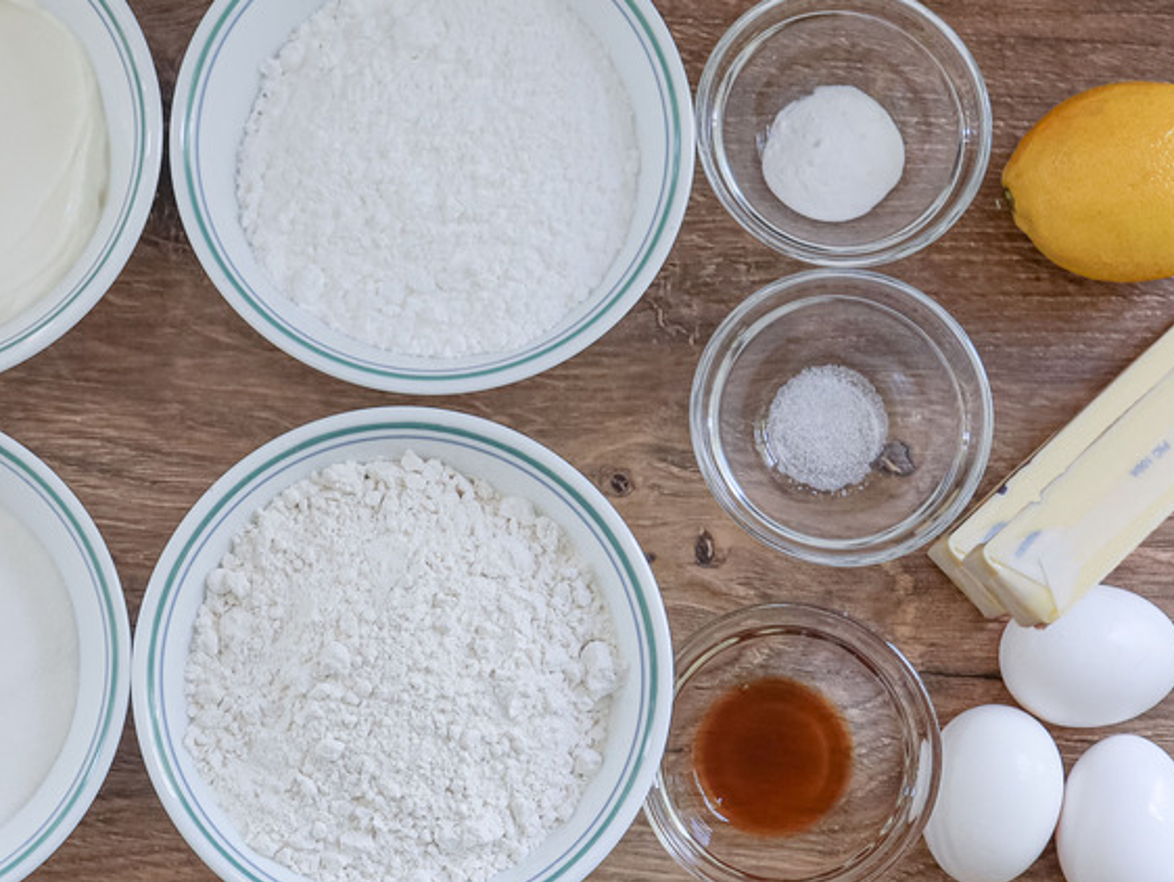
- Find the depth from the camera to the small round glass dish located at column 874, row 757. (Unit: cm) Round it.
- approx. 63 cm
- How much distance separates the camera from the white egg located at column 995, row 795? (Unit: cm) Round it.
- approx. 61 cm
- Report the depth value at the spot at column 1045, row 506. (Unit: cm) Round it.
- approx. 60 cm
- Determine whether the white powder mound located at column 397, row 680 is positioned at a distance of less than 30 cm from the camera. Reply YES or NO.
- NO
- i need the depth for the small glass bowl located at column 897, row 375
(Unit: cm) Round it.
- approx. 64 cm
